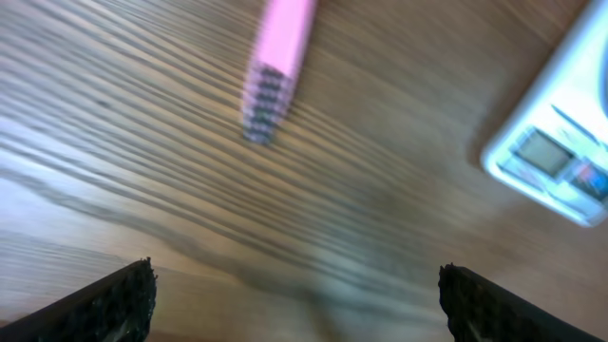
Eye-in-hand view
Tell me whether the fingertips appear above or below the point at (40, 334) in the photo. above
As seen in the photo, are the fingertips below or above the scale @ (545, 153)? below
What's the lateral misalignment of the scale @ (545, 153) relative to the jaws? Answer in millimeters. right by 188 millimetres
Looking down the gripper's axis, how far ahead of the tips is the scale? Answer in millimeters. about 149 millimetres
